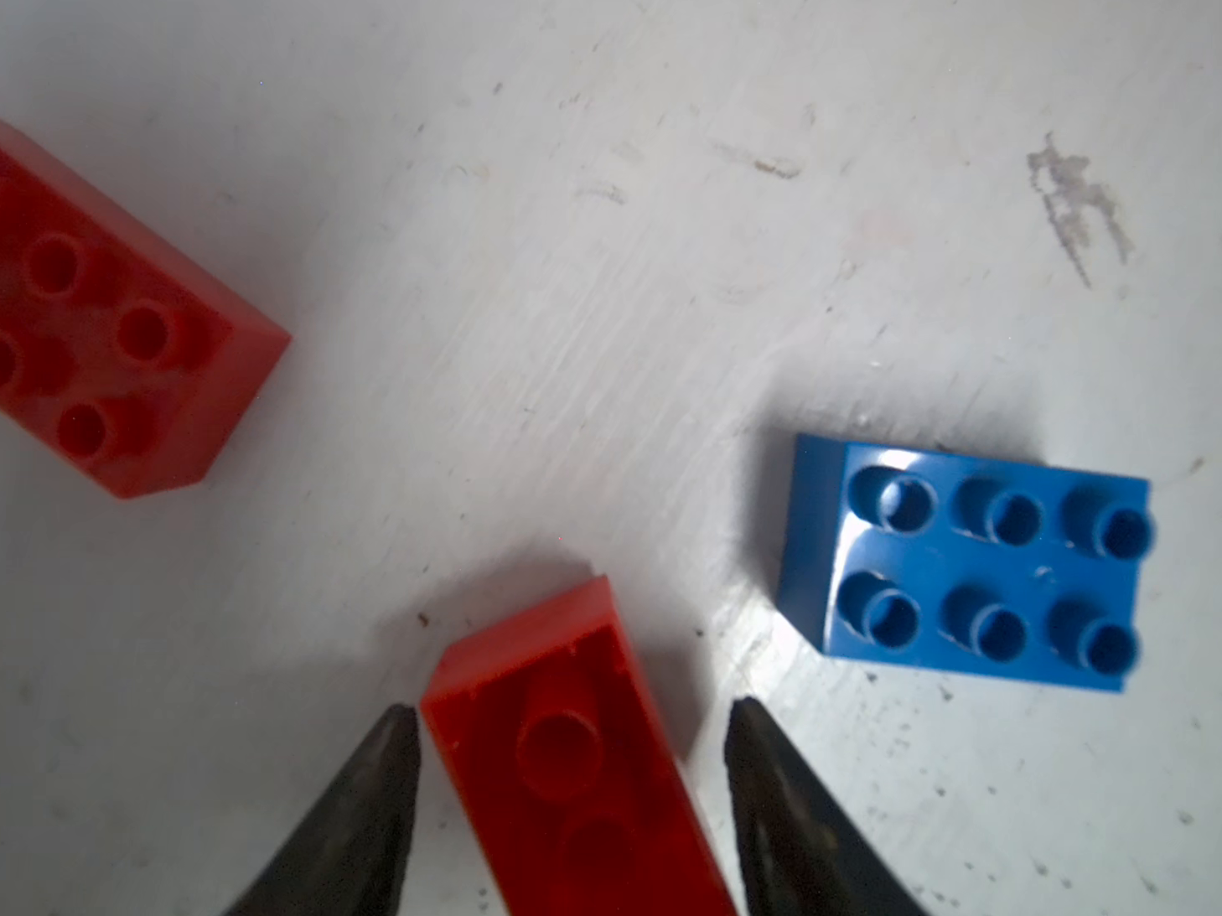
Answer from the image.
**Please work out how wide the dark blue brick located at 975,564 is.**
3.1 cm wide.

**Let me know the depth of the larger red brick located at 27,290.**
Looks like 8.6 cm.

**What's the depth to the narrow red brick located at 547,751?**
Estimated at 8.9 cm.

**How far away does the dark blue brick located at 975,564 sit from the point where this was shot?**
That's 8.7 cm.

